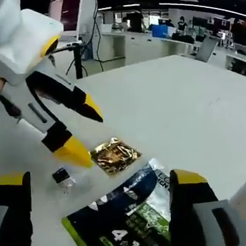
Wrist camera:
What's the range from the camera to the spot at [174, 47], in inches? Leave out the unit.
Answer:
95.7
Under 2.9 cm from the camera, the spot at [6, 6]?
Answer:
No.
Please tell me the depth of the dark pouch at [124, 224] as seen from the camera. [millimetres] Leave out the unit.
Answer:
147
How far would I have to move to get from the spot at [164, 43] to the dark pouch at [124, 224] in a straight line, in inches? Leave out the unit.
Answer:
106.7
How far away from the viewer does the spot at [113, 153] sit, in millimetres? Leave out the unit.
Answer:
245
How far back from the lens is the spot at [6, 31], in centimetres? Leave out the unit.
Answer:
7.7
